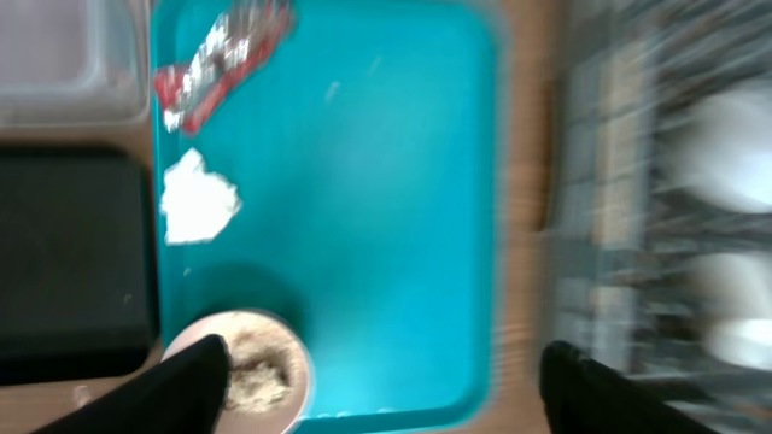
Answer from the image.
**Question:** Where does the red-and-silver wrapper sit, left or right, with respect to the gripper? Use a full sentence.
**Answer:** From the hand's current position, the red-and-silver wrapper is to the left.

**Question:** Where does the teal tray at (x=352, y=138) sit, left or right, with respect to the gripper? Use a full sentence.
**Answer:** From the hand's current position, the teal tray is to the left.

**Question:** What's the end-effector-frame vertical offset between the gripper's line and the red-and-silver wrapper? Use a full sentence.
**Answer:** Measured in the wrist cam image, the red-and-silver wrapper's vertical distance from the end effector's aim line is 0.032 m up.

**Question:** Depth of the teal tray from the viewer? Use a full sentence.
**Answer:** From the lens, the teal tray is about 0.353 m away.

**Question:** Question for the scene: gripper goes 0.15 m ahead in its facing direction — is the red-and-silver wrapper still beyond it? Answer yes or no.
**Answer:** yes

